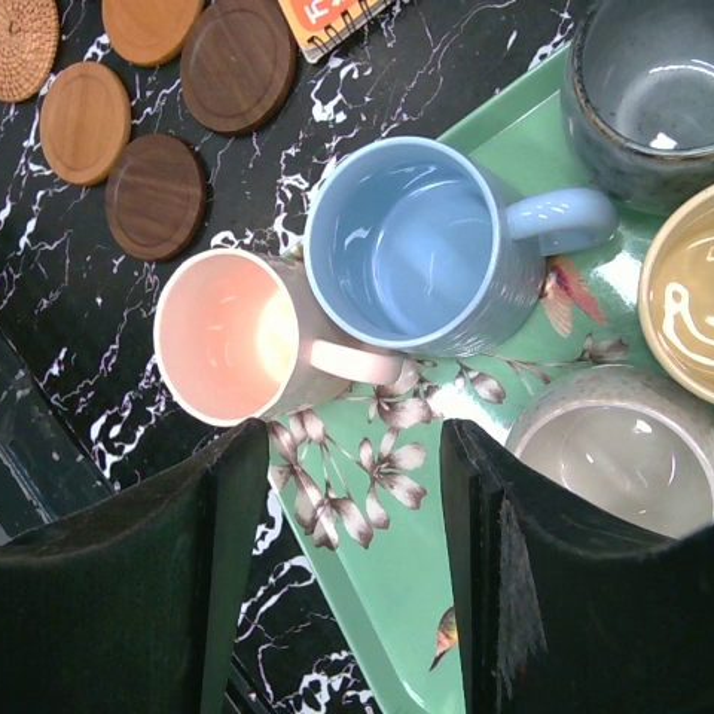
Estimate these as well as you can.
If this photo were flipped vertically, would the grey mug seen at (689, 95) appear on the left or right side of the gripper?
Right
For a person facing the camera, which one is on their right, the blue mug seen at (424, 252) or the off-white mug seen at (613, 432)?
The blue mug
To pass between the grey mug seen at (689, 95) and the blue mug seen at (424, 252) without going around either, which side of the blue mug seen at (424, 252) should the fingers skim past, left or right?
Right
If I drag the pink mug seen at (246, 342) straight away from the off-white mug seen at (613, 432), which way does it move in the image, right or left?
Left
